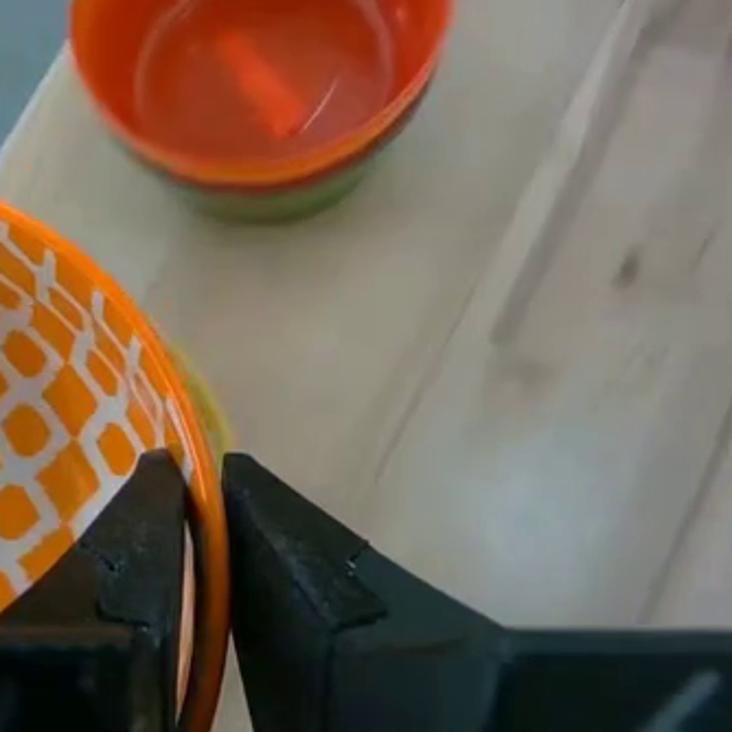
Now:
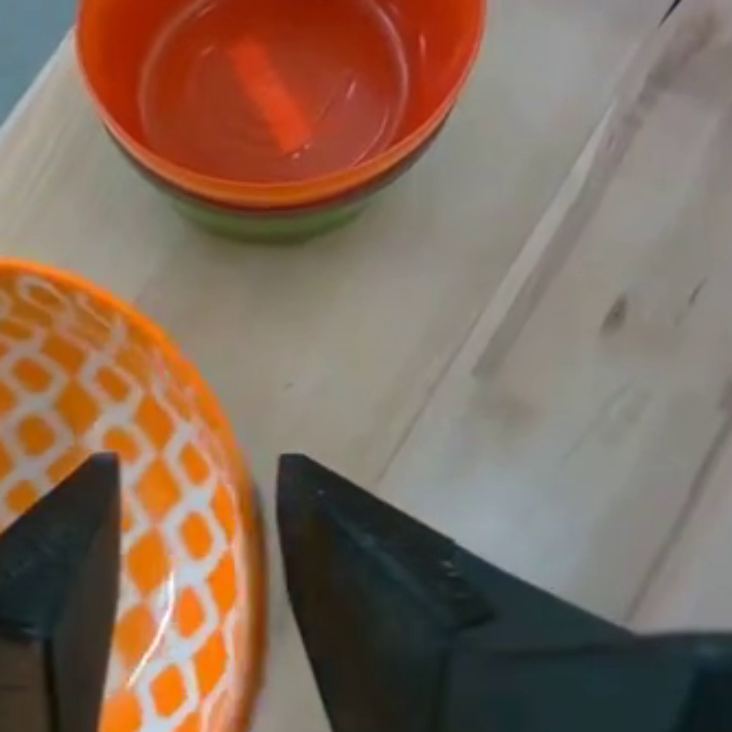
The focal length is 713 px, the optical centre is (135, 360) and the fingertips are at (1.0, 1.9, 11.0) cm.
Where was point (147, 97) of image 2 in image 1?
[143, 91]
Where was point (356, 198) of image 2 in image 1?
[348, 169]
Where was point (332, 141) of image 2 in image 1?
[324, 119]
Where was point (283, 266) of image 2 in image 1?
[286, 244]
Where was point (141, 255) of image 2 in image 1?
[148, 246]
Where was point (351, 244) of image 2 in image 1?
[351, 217]
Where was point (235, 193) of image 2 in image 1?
[231, 175]
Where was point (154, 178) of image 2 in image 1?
[152, 168]
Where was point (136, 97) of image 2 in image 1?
[132, 91]
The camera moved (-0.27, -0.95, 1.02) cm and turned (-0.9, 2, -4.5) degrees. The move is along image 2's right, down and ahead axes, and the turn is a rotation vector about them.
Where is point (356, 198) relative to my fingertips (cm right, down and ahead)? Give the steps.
In image 1: (348, 169)
Lens distortion: small
With the camera's turn undone = (348, 169) rotated by (0.9, -2, 4.5) degrees = (337, 175)
Parallax in y = 175 − 198 = -23 px
Pixels from centre = 175 − 360 = -185 px
Depth = (focal length × move down − pixels from centre × move ahead) ÷ parallax = (713 × (-0.95) − (-185) × 1.02) ÷ (-23) = (-677.35 − (-188.7)) ÷ (-23) = -488.65 ÷ (-23) = 21.2 cm
Right of the camera = (x − centre x) × depth ÷ focal length = (356 − 135) × 21.2 ÷ 713 = 6.6 cm
Down from the camera = (y − centre y) × depth ÷ focal length = (198 − 360) × 21.2 ÷ 713 = -4.8 cm
From the fingertips = (right, down, depth) − fingertips = (6.6, -4.8, 21.2) − (1.0, 1.9, 11.0) = (5.6, -6.7, 10.2) cm
Would the fingertips close on that exact spot? no
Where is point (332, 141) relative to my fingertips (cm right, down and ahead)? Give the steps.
In image 1: (324, 119)
Lens distortion: small
With the camera's turn undone = (324, 119) rotated by (0.9, -2, 4.5) degrees = (317, 123)
Parallax in y = 123 − 141 = -18 px
Pixels from centre = 123 − 360 = -237 px
Depth = (focal length × move down − pixels from centre × move ahead) ÷ parallax = (713 × (-0.95) − (-237) × 1.02) ÷ (-18) = (-677.35 − (-241.74)) ÷ (-18) = -435.61 ÷ (-18) = 24.2 cm
Right of the camera = (x − centre x) × depth ÷ focal length = (332 − 135) × 24.2 ÷ 713 = 6.7 cm
Down from the camera = (y − centre y) × depth ÷ focal length = (141 − 360) × 24.2 ÷ 713 = -7.4 cm
From the fingertips = (right, down, depth) − fingertips = (6.7, -7.4, 24.2) − (1.0, 1.9, 11.0) = (5.7, -9.3, 13.2) cm
Would the fingertips close on that exact spot? no
